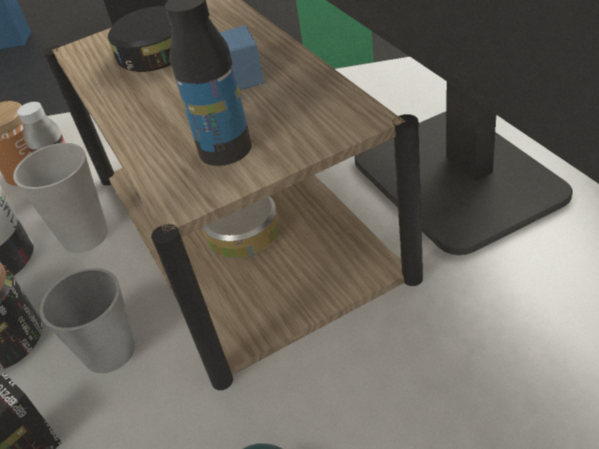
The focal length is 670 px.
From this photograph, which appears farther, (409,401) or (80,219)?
(80,219)

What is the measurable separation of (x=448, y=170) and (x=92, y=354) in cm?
44.7

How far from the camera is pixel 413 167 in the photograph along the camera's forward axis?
582mm

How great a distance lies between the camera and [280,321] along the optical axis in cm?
66.4

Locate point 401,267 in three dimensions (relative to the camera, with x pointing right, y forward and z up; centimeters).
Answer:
(10.5, 69.4, -4.4)

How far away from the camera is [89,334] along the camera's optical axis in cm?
60.6

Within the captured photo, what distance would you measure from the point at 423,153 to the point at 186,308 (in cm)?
40.1

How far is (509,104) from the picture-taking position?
2.092ft

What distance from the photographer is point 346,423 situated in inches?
23.00

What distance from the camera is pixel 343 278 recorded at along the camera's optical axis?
0.694 metres

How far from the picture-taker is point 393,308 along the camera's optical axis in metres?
0.669

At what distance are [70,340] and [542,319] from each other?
43.9cm

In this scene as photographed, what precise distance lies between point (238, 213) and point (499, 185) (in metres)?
0.296

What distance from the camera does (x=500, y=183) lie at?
2.508 feet

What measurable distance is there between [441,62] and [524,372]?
1.077 ft

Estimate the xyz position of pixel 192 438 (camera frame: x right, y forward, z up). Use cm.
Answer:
(-9.5, 59.4, -19.1)

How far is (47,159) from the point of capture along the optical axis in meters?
0.777

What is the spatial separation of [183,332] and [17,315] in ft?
0.545

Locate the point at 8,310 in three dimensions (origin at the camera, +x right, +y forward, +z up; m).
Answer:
(-0.285, 0.650, -0.084)
